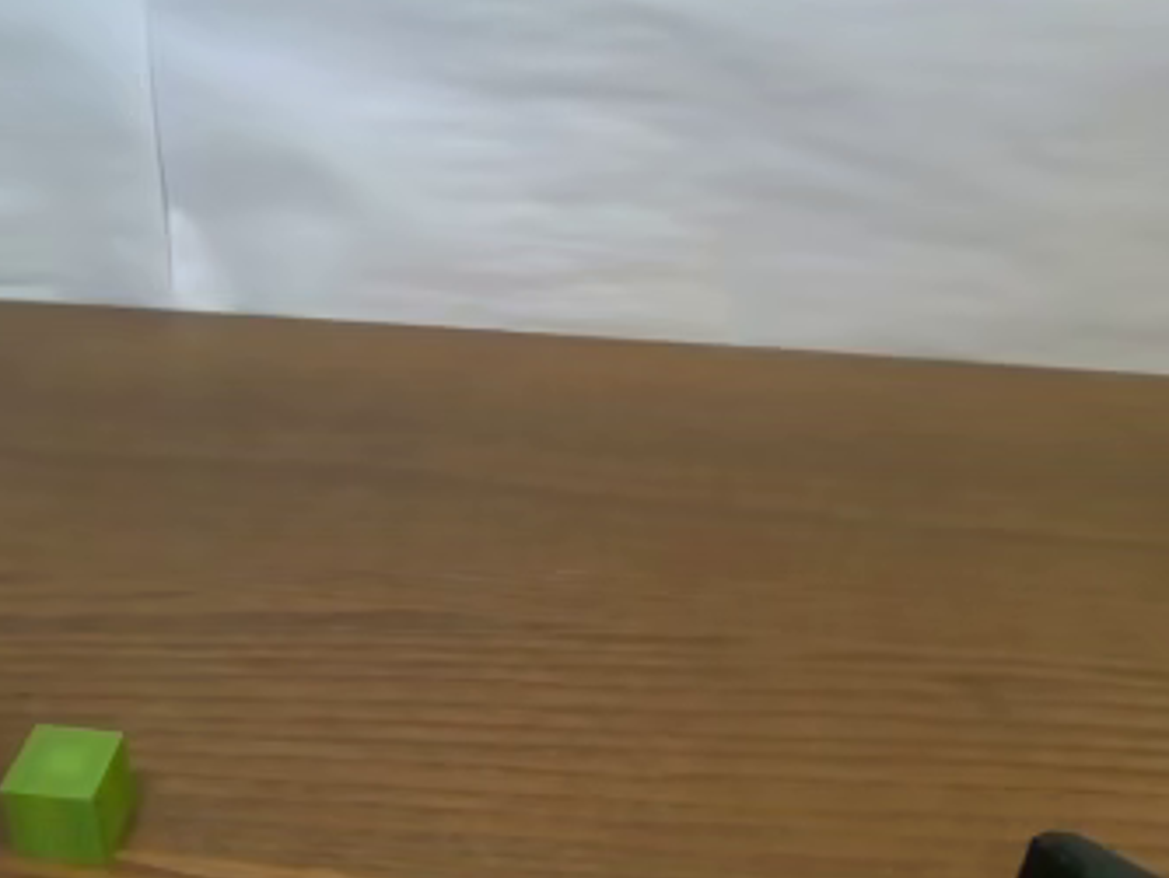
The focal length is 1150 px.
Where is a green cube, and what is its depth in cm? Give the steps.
Location: (68, 788)
Edges: (1, 787), (129, 801)
Apparent size = sqrt((129 - 1)^2 + (801 - 787)^2) = 129 px
True size: about 3.4 cm
Distance = focal length * true size / apparent size = 1150 * 3.4 / 129 = 30.3 cm
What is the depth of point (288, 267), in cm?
64.2
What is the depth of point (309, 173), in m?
0.610
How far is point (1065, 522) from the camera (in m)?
0.480
